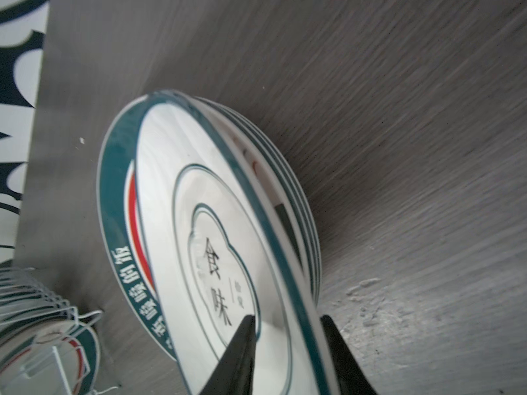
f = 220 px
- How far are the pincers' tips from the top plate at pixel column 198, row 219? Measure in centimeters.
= 10.0
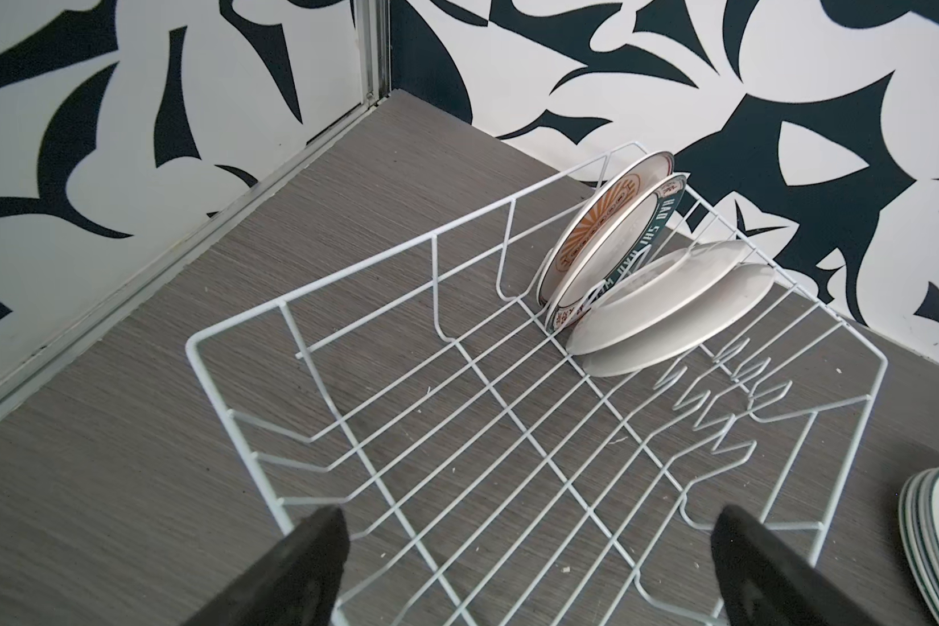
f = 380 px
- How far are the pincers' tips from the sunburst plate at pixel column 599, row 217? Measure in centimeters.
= 26.3
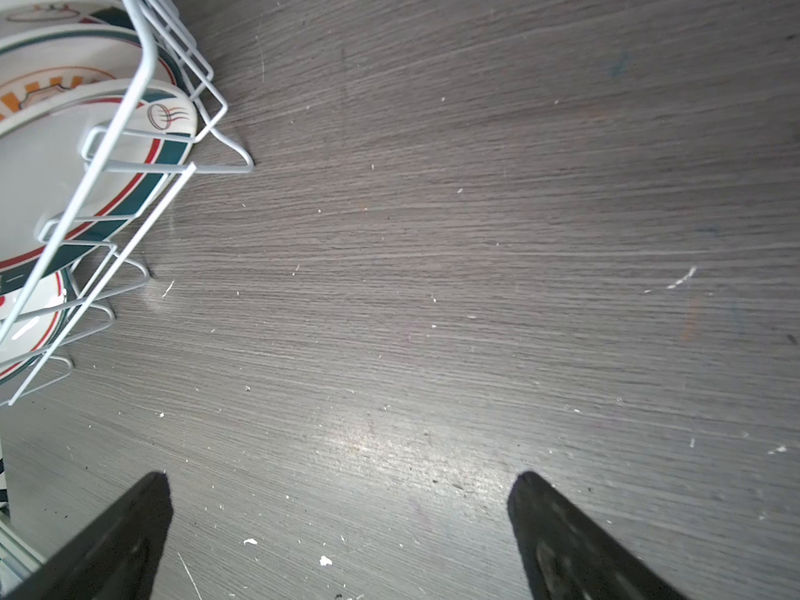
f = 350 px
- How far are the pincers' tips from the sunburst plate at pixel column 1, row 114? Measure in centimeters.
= 19.9
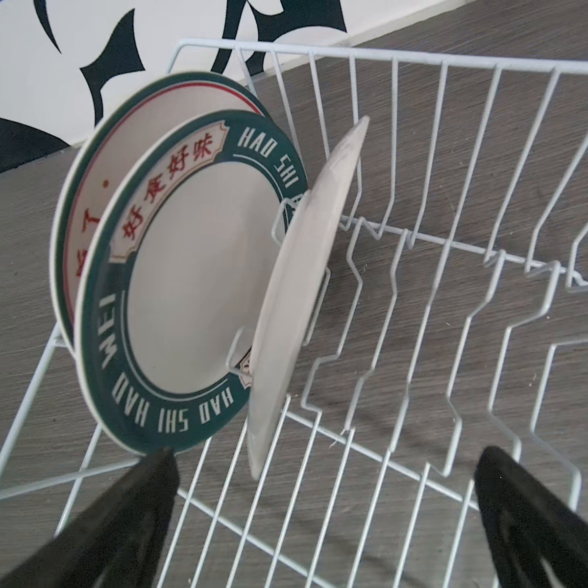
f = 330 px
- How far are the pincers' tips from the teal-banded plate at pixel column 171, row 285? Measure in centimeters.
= 11.3
